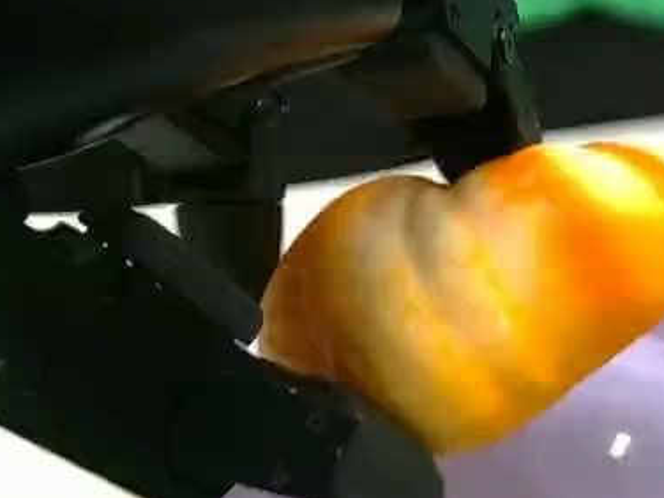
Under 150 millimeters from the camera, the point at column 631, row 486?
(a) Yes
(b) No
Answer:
(b)
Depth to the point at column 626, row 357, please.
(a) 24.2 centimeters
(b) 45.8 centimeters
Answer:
(a)
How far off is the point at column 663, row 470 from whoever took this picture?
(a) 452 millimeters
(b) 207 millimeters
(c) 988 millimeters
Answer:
(b)
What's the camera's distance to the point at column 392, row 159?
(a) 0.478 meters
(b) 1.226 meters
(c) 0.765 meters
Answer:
(a)
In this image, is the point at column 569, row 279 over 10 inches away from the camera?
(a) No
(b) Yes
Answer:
(a)
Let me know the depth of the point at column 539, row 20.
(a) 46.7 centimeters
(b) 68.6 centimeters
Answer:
(a)
